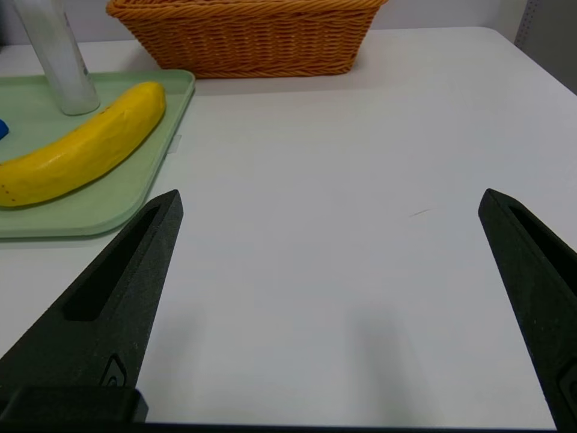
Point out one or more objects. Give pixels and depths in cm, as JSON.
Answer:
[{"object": "banana", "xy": [65, 153], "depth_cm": 28.4}, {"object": "orange basket", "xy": [247, 36], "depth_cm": 40.7}]

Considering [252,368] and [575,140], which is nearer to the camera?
[252,368]

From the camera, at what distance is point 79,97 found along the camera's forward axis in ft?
1.29

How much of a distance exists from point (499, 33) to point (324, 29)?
292 millimetres

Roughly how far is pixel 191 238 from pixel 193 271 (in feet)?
0.10

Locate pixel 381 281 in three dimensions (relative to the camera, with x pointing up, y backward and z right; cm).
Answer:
(-3.8, -22.8, 5.5)

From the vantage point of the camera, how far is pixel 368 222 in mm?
264

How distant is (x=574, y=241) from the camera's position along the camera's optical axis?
0.24m

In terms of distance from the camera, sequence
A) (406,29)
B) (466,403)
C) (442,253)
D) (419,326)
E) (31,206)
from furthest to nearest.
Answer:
(406,29) > (31,206) > (442,253) > (419,326) > (466,403)

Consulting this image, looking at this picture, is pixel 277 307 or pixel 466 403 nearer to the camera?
pixel 466 403

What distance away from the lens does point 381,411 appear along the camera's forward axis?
17.4 centimetres

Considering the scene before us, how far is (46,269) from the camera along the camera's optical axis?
9.68 inches

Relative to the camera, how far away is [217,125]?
0.37 m

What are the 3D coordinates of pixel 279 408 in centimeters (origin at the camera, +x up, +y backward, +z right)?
(-8.8, -17.7, -0.4)

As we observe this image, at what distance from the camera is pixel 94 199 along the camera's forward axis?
293 mm

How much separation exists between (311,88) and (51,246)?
289 mm

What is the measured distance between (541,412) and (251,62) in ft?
1.32

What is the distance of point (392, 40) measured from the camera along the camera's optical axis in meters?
0.52
